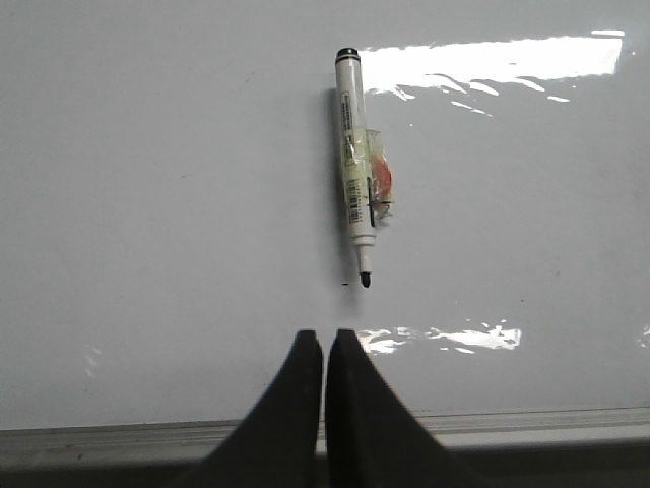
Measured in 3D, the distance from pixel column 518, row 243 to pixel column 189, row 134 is 8 inches.
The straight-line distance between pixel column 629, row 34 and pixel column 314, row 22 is 8 inches.
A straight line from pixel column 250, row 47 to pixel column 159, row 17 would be 2 inches long.
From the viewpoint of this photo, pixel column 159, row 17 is 12 inches away.
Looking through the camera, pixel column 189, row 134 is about 11 inches away.
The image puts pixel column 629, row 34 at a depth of 12 inches.
